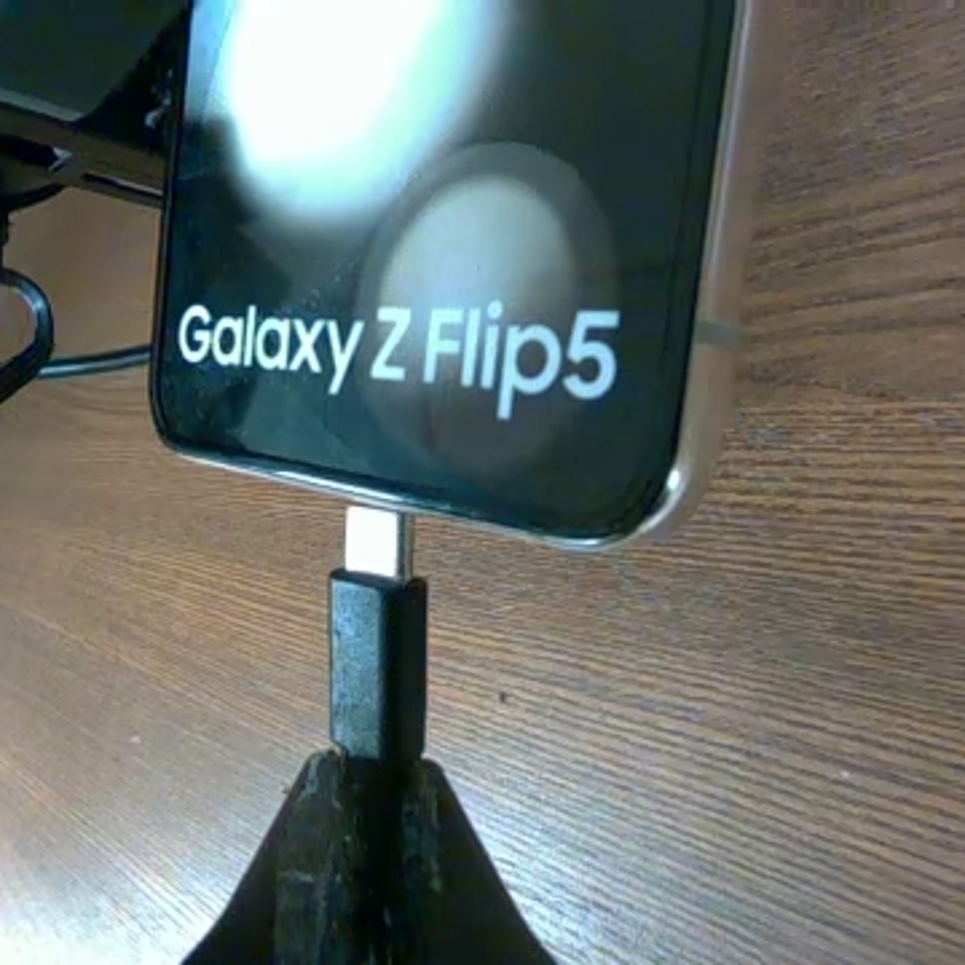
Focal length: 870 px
Prompt: Is the phone at 438,245 left or right of the gripper, and by how much?
Response: right: 5mm

Prompt: How far is it, along the gripper's heading, from the fingertips to the phone at 438,245?
Response: 9mm

Prompt: Does pointing the jaws straight at the phone at 438,245 require an upward or a downward shift in the gripper camera image?
Response: up

